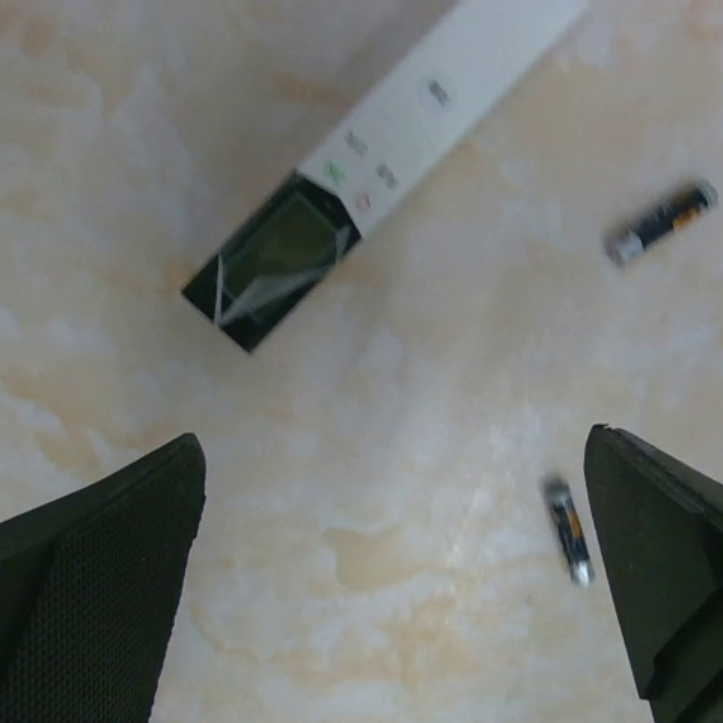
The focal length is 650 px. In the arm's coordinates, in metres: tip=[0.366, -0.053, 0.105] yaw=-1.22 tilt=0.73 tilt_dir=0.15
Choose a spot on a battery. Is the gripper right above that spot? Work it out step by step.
Battery: at (692, 202)
Going straight down, the gripper lands at: (360, 377)
Error right in the picture: about 0.117 m
Error up in the picture: about 0.063 m
Picture right, in the arm's axes = (cos(yaw), sin(yaw)) = (cos(-1.22), sin(-1.22)) = (0.344, -0.939)
Picture up, in the arm's axes = (-sin(yaw), cos(yaw)) = (0.939, 0.344)
Move = error right * picture right + error up * picture up = 0.117 * (0.344, -0.939) + 0.063 * (0.939, 0.344) = (0.099, -0.088) m
New position = tip + move = (0.366, -0.053) + (0.099, -0.088) = (0.465, -0.141) m
Length of the move = sqrt(0.099^2 + (-0.088)^2) = 0.132 m
Lined up (within 0.02 m)? 0.132 >= 0.02, so no
